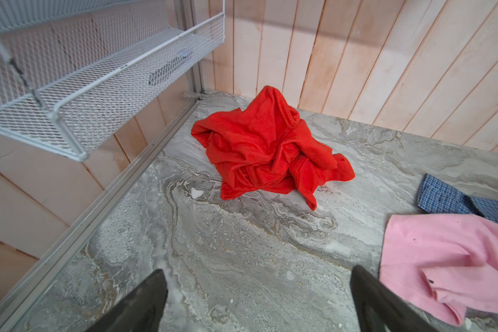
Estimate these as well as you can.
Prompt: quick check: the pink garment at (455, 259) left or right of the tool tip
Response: right

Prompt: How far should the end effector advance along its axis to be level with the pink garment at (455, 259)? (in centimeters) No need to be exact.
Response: 11

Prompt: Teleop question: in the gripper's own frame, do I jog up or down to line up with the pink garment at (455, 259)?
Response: down

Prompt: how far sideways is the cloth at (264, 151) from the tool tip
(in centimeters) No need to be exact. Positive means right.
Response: 1

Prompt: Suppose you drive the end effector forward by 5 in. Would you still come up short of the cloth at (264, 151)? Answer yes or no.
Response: yes

